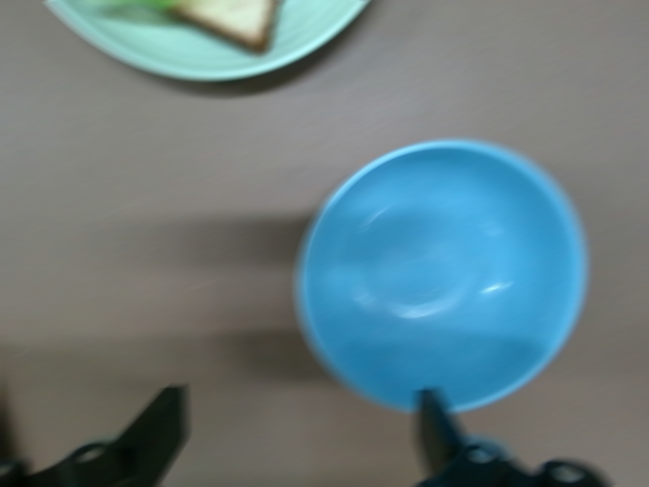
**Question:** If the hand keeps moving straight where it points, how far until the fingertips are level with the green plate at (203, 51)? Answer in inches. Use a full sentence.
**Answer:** The remaining forward travel before the fingers are even with the green plate at (203, 51) is 2.1 inches.

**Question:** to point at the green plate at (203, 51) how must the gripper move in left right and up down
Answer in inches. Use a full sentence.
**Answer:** The end effector points straight at the green plate at (203, 51) after shifting 2.1 inches left and 6.3 inches up.

